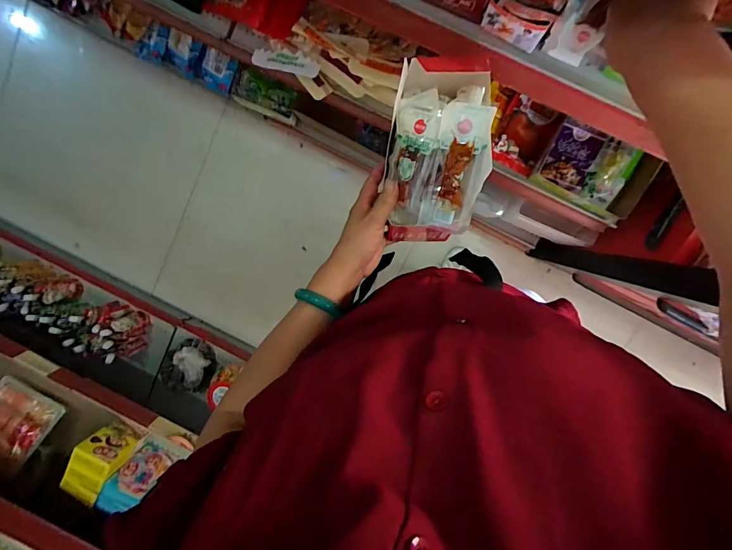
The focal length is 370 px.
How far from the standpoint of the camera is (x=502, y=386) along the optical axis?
0.211 meters

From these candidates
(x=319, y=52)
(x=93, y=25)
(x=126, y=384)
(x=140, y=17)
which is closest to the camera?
(x=319, y=52)

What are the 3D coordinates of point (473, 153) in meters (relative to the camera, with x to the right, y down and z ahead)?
(0.113, -0.128, 0.391)

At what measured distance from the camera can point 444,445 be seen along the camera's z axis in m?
0.200

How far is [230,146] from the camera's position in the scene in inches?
53.82

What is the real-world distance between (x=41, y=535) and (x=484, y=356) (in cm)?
104.3

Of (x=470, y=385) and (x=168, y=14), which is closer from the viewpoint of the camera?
(x=470, y=385)

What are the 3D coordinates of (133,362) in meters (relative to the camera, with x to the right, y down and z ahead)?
(-0.805, 0.301, 1.287)

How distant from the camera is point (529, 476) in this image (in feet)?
0.577

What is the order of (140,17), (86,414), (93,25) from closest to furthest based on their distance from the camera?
(86,414)
(140,17)
(93,25)

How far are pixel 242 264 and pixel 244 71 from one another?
2.376 ft

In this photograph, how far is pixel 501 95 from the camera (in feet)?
2.378

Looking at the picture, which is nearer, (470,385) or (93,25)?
(470,385)

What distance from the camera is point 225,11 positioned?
765 millimetres

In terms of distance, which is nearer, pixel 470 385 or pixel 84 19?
pixel 470 385

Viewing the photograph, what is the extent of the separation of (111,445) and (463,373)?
0.937 meters

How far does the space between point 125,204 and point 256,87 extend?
733mm

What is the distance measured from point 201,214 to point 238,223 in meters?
0.140

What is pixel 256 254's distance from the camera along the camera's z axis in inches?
60.73

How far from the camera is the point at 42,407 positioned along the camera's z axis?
900 millimetres

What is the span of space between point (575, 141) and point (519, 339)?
679 millimetres

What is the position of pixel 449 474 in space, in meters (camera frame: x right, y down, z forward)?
(0.043, 0.102, 0.190)

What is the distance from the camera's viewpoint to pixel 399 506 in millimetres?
173
